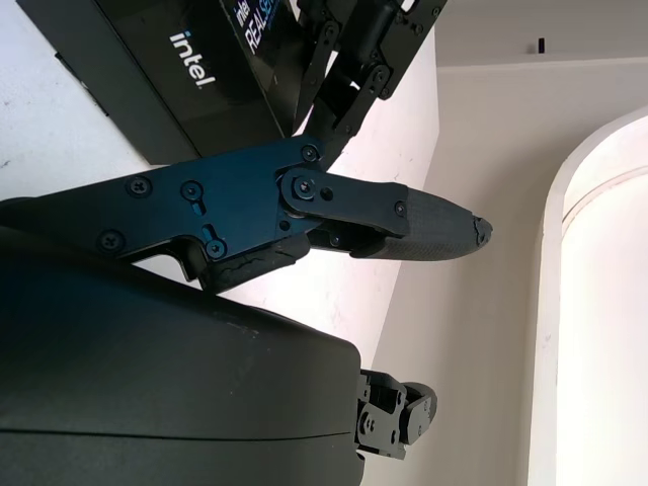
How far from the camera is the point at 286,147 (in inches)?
3.59

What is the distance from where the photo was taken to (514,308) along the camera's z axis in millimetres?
791

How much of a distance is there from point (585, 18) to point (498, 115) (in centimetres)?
47.7

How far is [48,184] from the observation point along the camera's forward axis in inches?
6.49

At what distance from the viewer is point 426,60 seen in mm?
813

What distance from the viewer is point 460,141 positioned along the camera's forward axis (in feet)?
3.44

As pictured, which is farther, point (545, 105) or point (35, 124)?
point (545, 105)

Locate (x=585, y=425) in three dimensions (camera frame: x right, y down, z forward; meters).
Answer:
(0.434, 0.312, 0.676)

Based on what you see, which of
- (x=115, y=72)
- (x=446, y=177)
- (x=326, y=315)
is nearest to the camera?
(x=115, y=72)

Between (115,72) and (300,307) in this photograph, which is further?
(300,307)

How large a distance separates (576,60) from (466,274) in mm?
743

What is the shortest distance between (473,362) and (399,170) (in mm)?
390

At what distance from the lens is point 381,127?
22.77 inches

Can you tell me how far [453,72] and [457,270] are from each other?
2.235 ft

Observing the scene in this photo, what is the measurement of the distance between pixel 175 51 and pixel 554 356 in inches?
27.32

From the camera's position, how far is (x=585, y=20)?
118.7 cm

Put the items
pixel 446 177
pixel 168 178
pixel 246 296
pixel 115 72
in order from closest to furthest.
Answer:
pixel 168 178
pixel 115 72
pixel 246 296
pixel 446 177

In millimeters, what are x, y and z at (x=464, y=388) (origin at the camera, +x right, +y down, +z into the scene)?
(244, 268, 736)

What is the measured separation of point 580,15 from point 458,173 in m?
0.71

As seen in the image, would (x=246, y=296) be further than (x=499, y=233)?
No

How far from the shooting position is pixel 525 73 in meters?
1.12

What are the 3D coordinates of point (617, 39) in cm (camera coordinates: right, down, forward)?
(80.1, -57.4, 111.0)

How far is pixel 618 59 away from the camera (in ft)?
3.51
